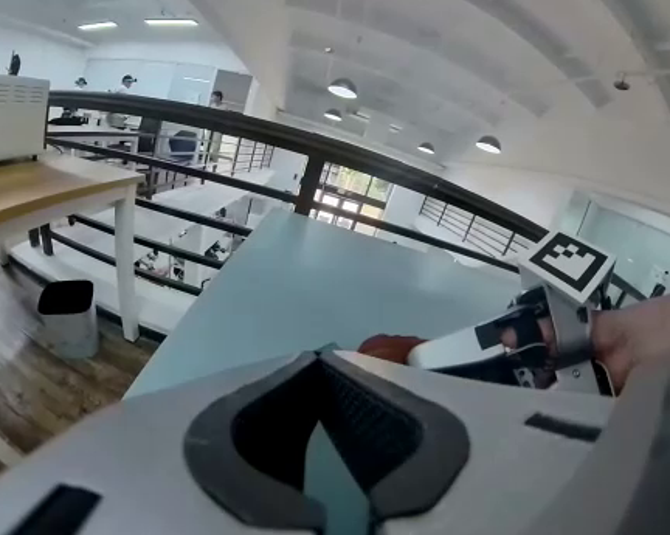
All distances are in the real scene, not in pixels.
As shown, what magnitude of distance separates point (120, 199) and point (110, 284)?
0.73 m

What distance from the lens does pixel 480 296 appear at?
575 mm

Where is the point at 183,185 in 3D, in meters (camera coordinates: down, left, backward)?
(-1.190, 2.246, -2.923)

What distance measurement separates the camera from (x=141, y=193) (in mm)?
1896

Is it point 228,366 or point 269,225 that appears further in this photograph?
point 269,225

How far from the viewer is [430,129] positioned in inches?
231.11

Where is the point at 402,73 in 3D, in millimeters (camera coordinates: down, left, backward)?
(-4224, -1594, -4091)

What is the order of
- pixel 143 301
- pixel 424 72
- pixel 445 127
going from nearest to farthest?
pixel 143 301, pixel 424 72, pixel 445 127

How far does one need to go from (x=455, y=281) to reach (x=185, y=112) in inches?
40.79

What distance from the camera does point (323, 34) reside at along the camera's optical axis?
3.31 meters

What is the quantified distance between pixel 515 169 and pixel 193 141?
274.84 inches

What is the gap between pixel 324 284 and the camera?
387 millimetres

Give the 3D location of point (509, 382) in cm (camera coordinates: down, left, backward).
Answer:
(9.5, -14.0, -16.1)

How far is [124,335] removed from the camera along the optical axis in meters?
0.83

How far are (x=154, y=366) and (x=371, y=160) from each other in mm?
803

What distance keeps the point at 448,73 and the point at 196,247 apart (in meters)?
5.90

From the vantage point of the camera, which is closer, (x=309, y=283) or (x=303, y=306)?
(x=303, y=306)

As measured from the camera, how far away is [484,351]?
156mm

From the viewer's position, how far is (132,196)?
602mm

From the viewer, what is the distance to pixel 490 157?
5459 millimetres

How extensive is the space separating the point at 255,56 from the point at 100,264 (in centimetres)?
413.8

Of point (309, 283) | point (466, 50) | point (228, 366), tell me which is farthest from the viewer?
point (466, 50)

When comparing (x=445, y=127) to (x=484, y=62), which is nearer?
(x=484, y=62)
